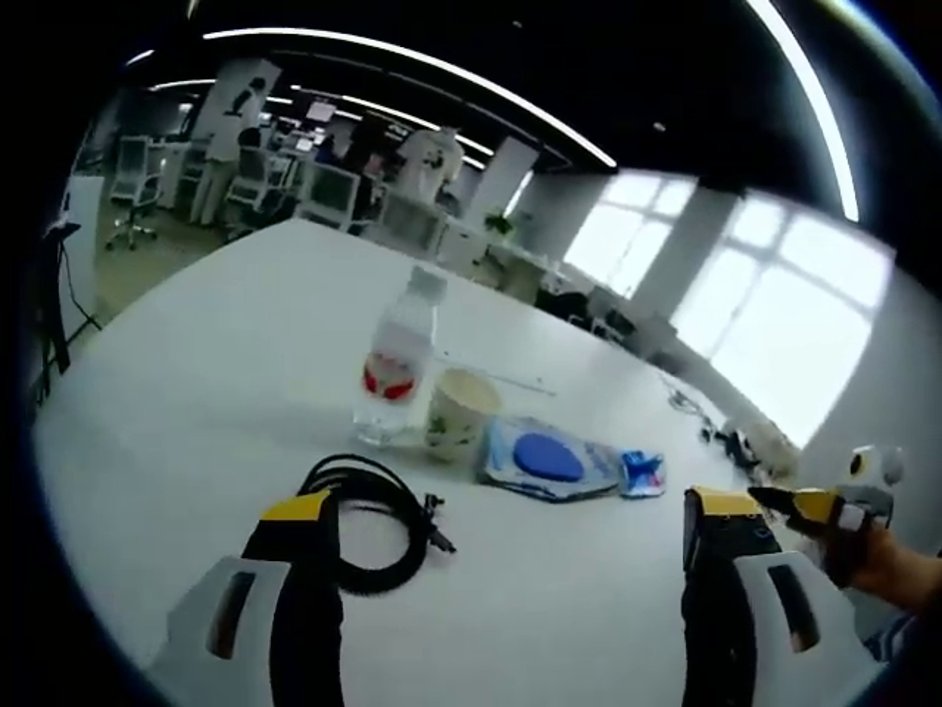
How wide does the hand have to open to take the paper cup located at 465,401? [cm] 5.7 centimetres.
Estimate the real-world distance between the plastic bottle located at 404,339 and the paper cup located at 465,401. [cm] 8.6 centimetres.
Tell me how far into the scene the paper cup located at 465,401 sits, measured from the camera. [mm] 285 millimetres.
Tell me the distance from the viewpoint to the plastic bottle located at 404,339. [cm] 23.4 centimetres.
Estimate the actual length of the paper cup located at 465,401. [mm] 96 millimetres.
